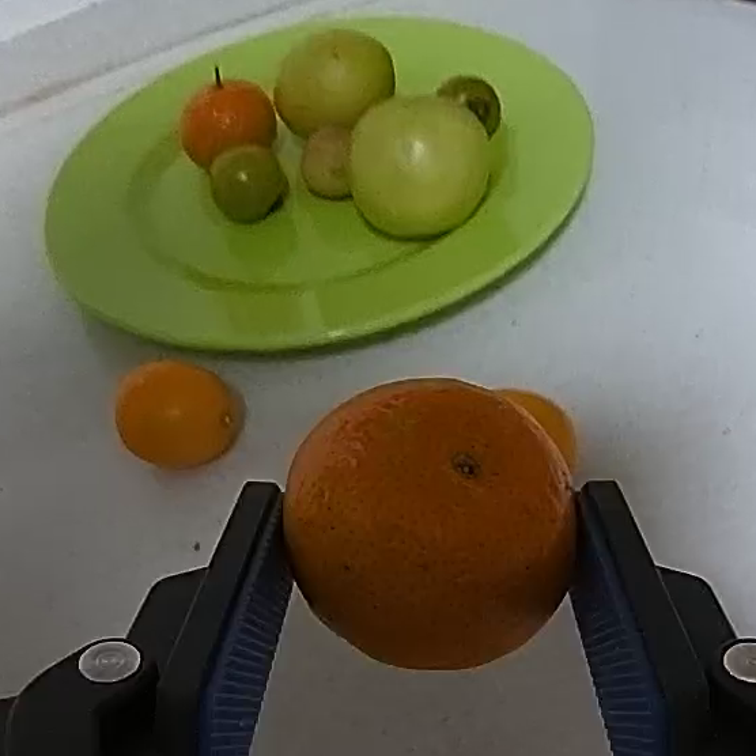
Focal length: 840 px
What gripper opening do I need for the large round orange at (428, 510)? Close to 37mm.
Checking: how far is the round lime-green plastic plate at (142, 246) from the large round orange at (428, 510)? approx 235mm
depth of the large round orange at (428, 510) The large round orange at (428, 510) sits about 99mm away.
